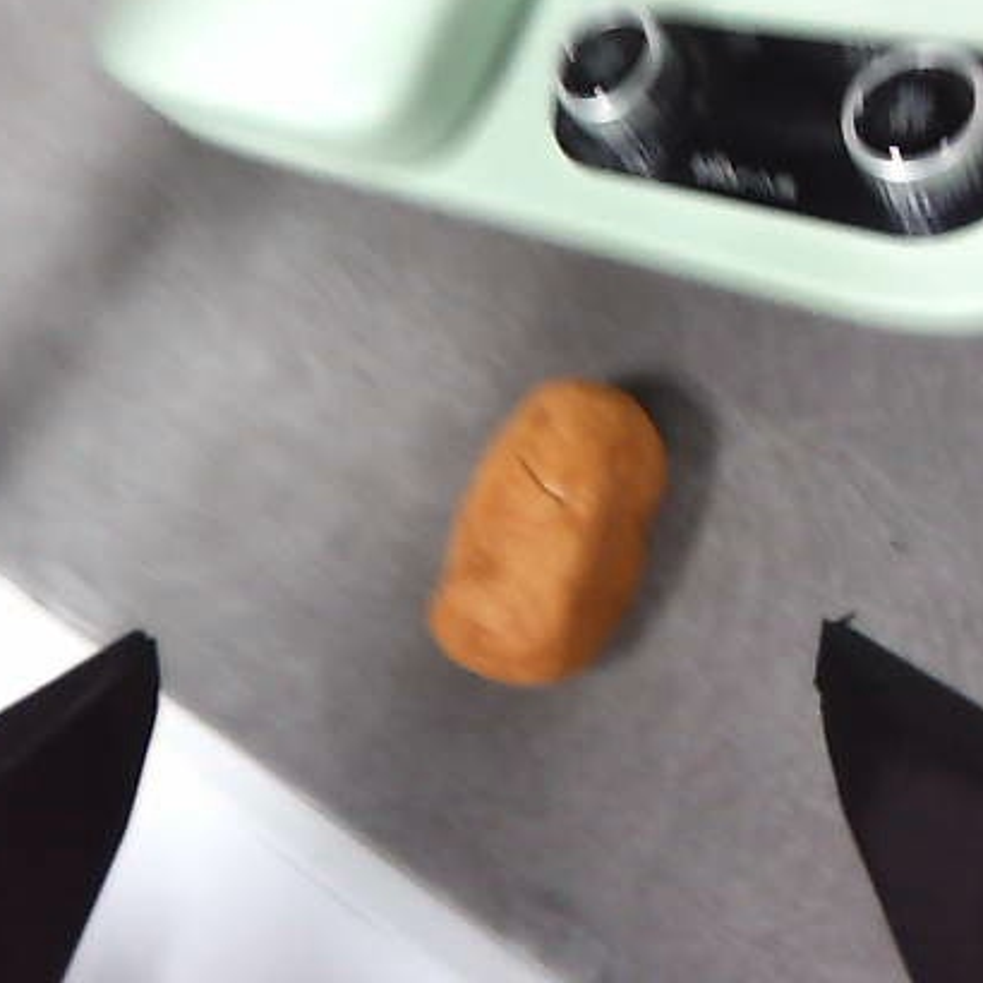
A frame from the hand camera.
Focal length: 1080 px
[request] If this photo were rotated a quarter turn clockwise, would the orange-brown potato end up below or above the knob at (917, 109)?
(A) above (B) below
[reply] A
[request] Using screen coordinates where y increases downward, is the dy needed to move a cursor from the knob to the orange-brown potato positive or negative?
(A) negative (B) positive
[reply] B
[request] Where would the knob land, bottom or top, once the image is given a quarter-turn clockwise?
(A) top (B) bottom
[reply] B
